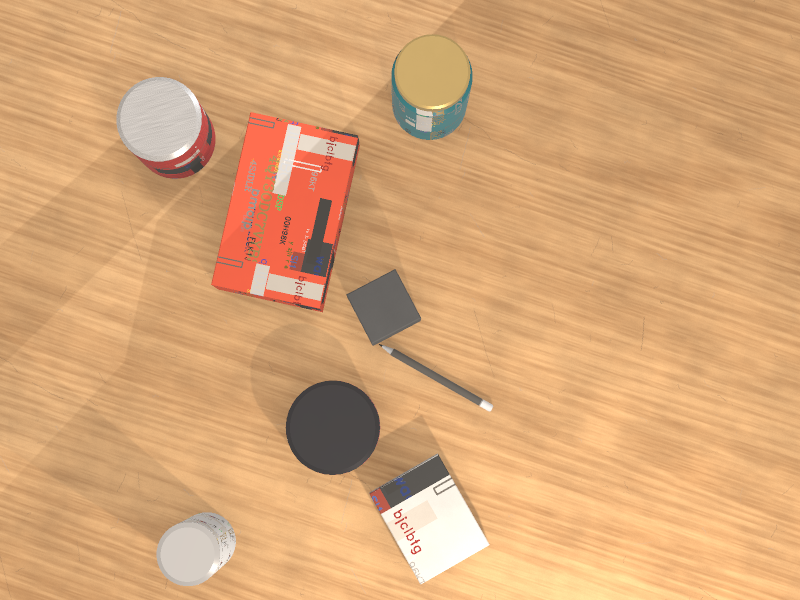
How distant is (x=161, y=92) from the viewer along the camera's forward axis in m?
1.347

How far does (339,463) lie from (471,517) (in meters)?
0.129

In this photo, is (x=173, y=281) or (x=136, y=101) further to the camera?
(x=173, y=281)

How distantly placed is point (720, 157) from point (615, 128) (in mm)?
101

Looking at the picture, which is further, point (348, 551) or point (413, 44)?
point (348, 551)

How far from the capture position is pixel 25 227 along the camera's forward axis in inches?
57.07

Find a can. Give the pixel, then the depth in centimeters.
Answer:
(332, 427), 140.2 centimeters

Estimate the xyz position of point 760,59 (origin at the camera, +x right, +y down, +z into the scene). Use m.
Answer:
(0.338, -0.225, 1.461)

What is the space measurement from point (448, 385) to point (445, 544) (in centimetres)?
14.5

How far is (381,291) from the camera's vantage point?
1.395m

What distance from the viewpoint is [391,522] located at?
1.403m

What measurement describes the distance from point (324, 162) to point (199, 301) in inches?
7.03

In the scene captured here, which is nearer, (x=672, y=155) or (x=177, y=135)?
(x=177, y=135)

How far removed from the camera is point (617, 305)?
4.739ft

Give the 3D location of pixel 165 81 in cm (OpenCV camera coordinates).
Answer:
(-20.3, -18.9, 134.8)

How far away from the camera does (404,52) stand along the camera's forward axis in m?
1.317

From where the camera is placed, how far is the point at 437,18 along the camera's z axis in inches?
57.62

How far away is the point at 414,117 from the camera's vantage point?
135.6cm
